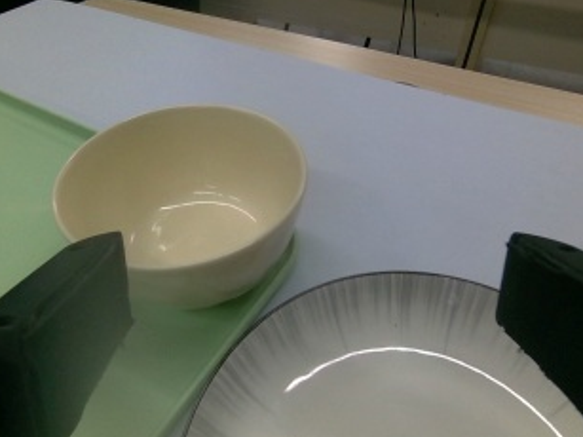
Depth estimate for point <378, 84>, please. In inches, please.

15.1 inches.

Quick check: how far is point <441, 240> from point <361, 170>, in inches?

3.0 inches.

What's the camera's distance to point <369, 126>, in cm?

33.5 centimeters.

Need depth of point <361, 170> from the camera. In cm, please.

29.6 centimeters.

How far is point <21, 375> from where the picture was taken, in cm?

5.6 centimeters.

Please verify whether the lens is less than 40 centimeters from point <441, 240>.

Yes.

